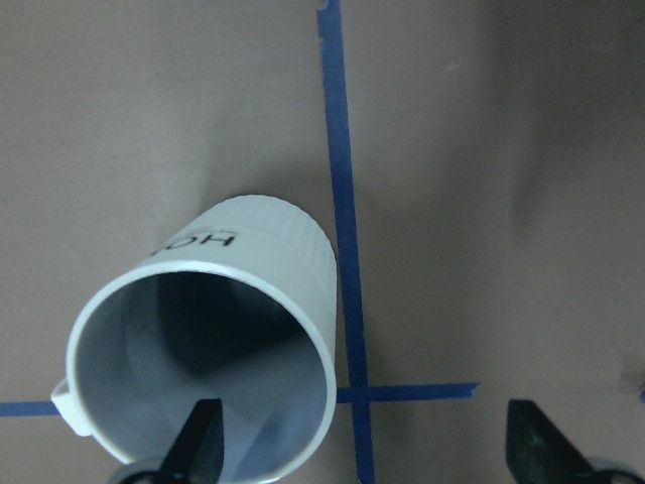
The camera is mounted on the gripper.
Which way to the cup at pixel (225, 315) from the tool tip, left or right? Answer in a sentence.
The side of the gripper that the cup at pixel (225, 315) is on is the left.

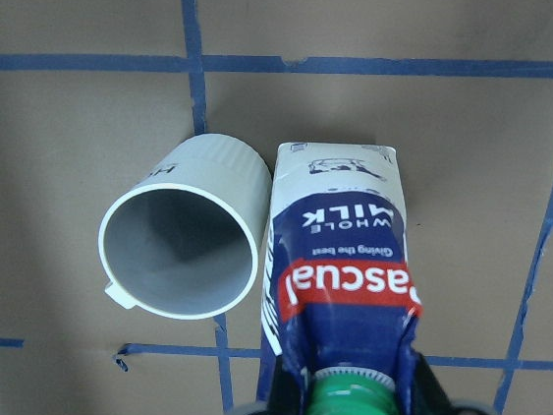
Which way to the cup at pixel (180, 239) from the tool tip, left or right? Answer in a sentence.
The side of the gripper that the cup at pixel (180, 239) is on is the left.

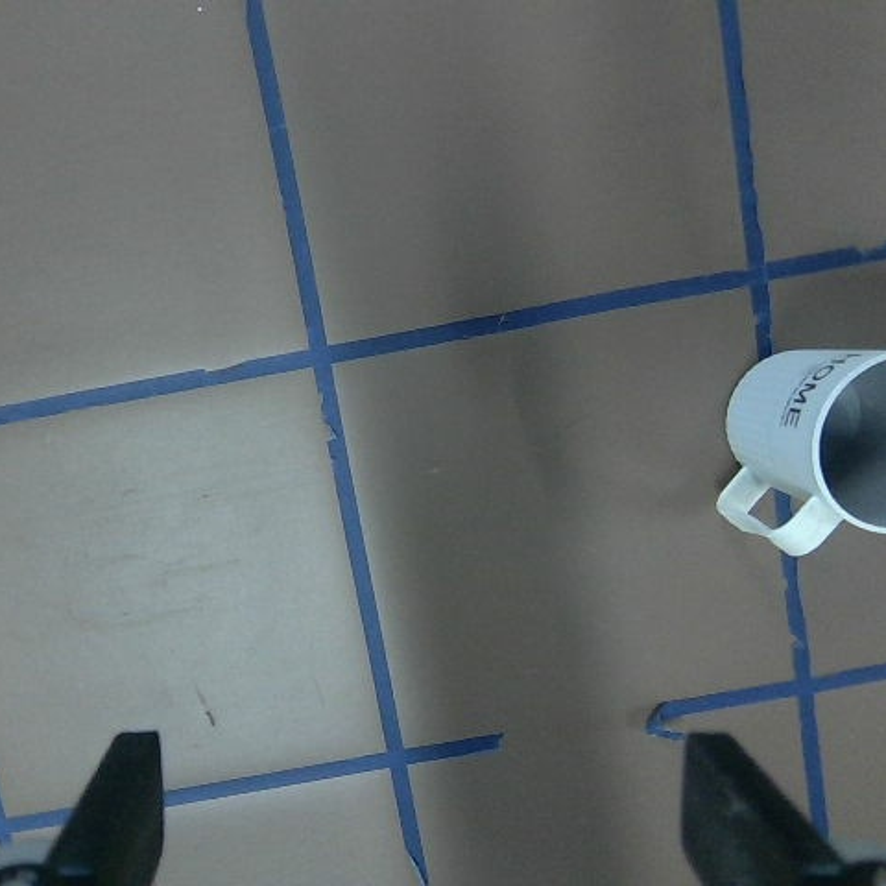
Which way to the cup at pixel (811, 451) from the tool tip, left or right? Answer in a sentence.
The side of the gripper that the cup at pixel (811, 451) is on is the right.

